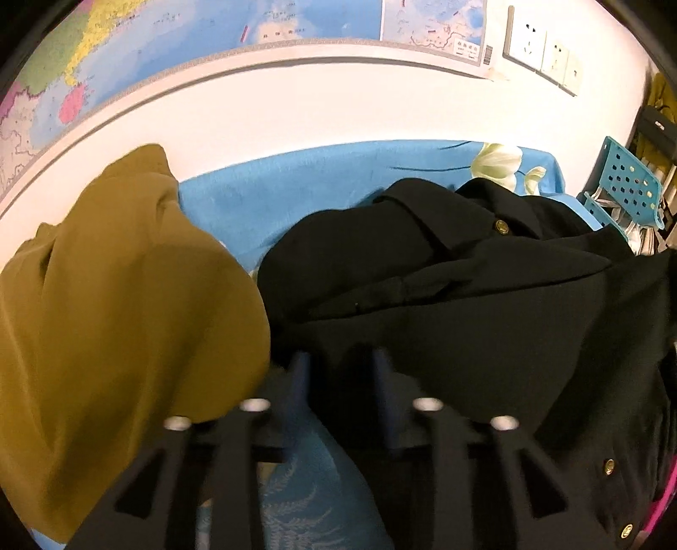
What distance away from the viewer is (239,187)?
0.211m

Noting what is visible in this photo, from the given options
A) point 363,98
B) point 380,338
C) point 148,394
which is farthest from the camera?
point 363,98

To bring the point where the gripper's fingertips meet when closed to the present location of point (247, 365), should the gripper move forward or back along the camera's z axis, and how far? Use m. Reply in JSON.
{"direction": "back", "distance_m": 0.026}

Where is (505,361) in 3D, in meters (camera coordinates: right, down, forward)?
(0.084, 0.036, 0.109)

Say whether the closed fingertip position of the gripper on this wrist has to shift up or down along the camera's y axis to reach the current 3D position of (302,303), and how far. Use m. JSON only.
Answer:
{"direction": "up", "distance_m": 0.027}

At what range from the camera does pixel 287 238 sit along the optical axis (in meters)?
0.179

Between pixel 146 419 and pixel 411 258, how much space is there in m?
0.174

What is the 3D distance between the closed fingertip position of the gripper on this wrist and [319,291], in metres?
0.044

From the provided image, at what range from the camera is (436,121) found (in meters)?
0.234

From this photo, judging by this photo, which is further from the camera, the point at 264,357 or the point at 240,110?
the point at 240,110

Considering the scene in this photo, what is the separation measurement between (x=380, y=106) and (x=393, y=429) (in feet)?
0.860

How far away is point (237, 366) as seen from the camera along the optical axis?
0.333 feet

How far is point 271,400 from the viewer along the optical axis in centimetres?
8.1

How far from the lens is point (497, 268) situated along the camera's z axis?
0.150 meters

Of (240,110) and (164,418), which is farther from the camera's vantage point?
(240,110)

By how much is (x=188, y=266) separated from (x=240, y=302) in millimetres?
31

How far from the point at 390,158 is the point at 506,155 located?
0.207m

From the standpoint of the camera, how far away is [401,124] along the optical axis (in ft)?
0.753

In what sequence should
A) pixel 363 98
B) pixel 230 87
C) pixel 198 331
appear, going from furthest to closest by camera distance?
pixel 363 98 > pixel 230 87 > pixel 198 331

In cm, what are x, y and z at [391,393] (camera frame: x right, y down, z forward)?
(1.8, 3.5, 8.4)

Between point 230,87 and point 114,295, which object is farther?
point 230,87

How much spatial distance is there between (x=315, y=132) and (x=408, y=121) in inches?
4.06

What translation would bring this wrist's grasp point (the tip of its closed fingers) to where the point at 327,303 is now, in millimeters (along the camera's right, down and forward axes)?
(-6, -28, 17)

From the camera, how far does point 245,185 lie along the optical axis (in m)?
0.213

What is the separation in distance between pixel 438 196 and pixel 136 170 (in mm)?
240

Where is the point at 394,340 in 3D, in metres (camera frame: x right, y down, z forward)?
(0.027, 0.024, 0.124)

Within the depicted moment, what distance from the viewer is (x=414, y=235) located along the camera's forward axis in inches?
7.19
